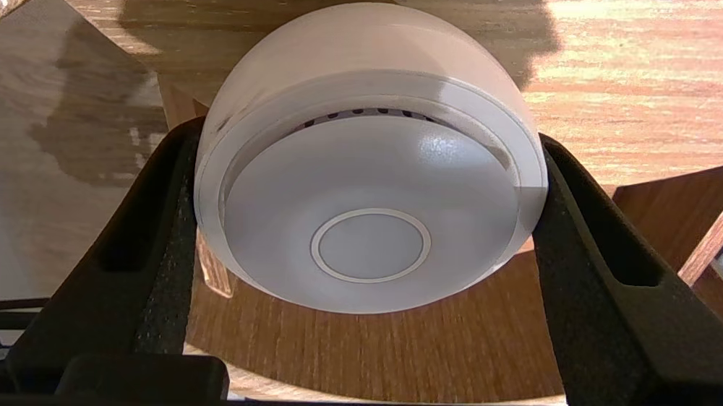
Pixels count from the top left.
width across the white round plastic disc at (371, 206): 6.6cm.
